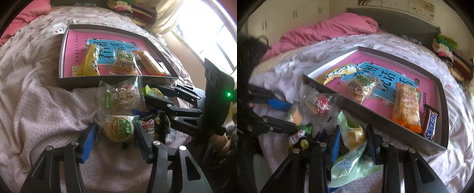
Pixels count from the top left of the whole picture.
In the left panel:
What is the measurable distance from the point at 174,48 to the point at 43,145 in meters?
1.980

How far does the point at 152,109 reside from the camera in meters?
0.158

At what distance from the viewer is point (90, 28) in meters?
0.214

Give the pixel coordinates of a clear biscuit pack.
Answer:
(118, 96)

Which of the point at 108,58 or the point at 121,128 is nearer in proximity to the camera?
the point at 121,128

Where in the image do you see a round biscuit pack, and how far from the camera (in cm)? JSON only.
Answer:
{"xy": [119, 128], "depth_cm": 10.1}

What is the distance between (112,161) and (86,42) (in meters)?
0.260

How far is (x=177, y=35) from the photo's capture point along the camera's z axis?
1.097 metres

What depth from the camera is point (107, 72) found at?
0.553 ft

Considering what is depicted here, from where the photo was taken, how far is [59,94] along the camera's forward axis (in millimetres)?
102

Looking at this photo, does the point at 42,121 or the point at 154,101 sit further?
the point at 154,101

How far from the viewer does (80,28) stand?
7.79 inches

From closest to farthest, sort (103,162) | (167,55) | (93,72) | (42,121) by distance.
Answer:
(42,121) → (103,162) → (93,72) → (167,55)

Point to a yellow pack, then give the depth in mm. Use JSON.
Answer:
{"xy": [90, 62], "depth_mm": 131}

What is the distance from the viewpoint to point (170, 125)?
117mm

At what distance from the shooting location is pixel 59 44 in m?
0.155

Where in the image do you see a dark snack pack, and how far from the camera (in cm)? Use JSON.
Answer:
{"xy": [152, 126], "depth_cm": 11.8}

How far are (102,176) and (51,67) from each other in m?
0.186

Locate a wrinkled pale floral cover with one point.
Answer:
[37,103]

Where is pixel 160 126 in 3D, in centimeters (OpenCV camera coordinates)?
(6.6, 3.7, 12.4)

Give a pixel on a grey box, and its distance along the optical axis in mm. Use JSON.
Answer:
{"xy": [83, 82], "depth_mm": 117}

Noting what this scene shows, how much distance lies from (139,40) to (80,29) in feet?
0.736

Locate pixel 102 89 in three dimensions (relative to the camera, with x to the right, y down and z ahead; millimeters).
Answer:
(-20, -18, 125)
